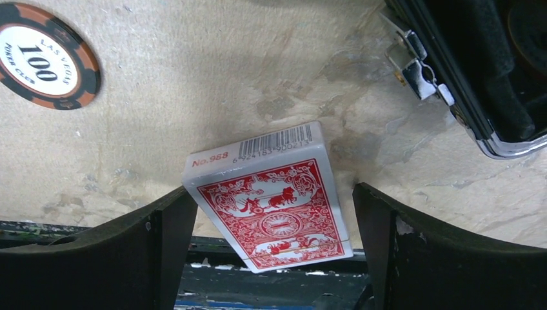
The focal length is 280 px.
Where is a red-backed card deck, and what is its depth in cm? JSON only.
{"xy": [258, 181], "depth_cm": 12.4}
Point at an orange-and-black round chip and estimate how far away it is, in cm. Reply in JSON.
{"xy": [50, 71], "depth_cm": 10.5}
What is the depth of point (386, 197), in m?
0.12
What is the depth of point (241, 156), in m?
0.12
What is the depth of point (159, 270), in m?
0.10
